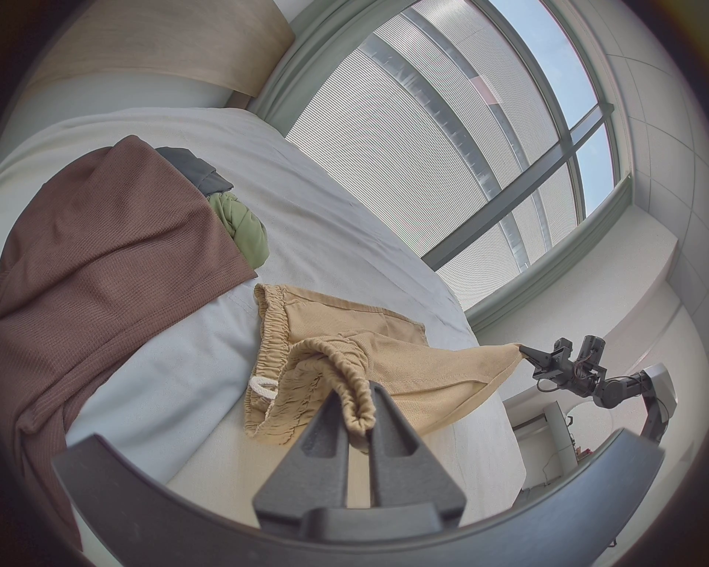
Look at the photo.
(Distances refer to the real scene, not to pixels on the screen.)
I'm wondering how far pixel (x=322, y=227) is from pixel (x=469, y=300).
Roughly 1.7 metres.
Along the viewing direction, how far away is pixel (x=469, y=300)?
Roughly 1.7 metres.
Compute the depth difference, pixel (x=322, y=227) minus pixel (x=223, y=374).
Roughly 0.3 metres.
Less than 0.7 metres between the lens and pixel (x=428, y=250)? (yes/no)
No.
